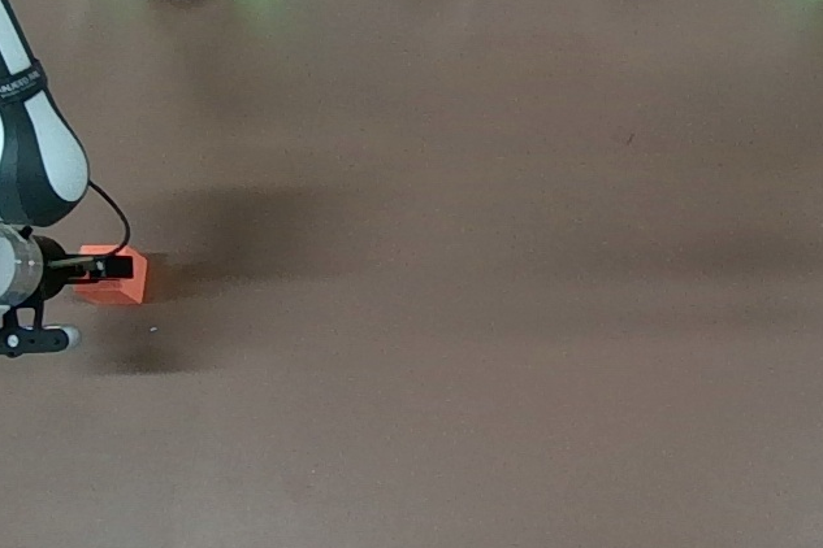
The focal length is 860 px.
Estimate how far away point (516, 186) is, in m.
1.172
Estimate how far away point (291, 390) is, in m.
1.082
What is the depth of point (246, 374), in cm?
109.0
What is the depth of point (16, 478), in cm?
104.7
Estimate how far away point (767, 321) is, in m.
1.098
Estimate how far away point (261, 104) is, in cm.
122.8
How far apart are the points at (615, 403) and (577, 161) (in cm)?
33.8
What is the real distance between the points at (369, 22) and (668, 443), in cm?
73.9
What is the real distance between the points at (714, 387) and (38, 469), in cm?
83.8
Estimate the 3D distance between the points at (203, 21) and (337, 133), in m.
0.289
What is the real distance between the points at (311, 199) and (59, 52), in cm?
45.9
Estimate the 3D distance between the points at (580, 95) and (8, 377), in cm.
84.1
